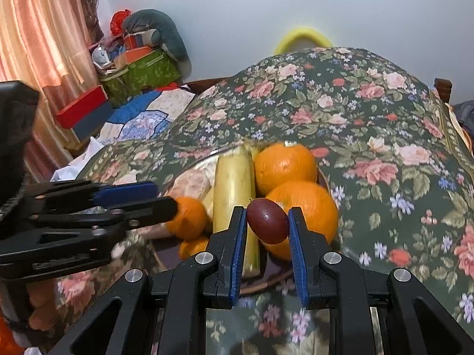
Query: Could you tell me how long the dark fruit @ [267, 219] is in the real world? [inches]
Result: approx. 1.1 in
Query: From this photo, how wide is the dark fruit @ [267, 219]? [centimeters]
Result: approx. 1.9 cm
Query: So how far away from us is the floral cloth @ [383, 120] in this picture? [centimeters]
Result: approx. 35.5 cm
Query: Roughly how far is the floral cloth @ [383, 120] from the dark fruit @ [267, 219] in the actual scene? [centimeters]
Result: approx. 32.7 cm
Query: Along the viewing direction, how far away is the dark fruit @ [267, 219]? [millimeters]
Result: approx. 117 mm
